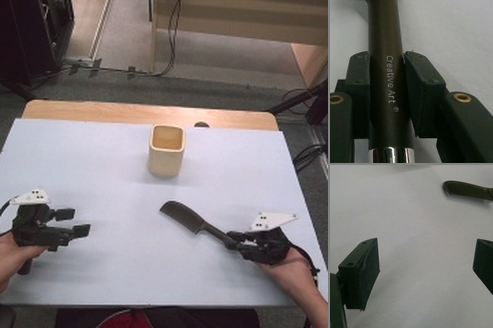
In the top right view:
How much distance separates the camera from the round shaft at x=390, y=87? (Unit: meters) Roughly 0.086 meters from the viewpoint.
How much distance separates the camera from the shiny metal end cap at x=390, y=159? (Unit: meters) Roughly 0.074 meters from the viewpoint.
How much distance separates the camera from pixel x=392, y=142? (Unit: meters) Roughly 0.077 meters from the viewpoint.
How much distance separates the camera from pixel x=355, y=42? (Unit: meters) Roughly 0.126 meters from the viewpoint.
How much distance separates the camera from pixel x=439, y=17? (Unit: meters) Roughly 0.139 meters from the viewpoint.
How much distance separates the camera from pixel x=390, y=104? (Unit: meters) Roughly 0.083 meters from the viewpoint.
